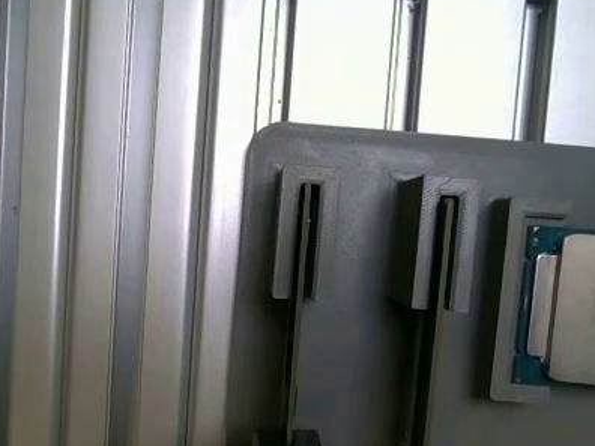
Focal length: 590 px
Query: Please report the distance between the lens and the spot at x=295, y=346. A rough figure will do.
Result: Close to 16 centimetres.
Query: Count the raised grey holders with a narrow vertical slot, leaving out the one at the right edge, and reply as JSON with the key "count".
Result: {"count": 2}
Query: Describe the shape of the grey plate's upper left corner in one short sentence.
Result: The corner is rounded.
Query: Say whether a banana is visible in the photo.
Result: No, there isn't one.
